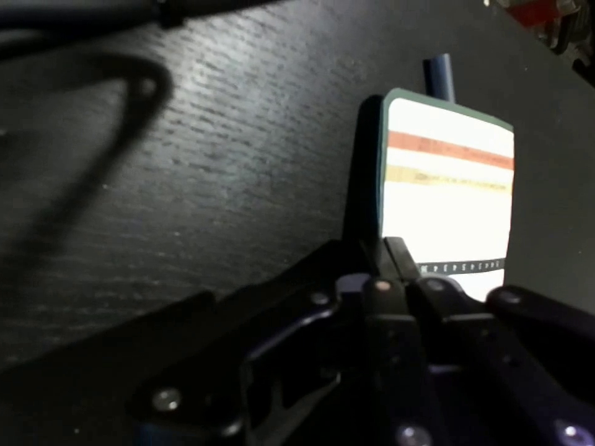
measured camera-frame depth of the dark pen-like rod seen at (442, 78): 192 millimeters
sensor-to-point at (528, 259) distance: 259 millimeters
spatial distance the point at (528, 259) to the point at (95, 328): 229 millimeters
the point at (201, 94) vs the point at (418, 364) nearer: the point at (418, 364)
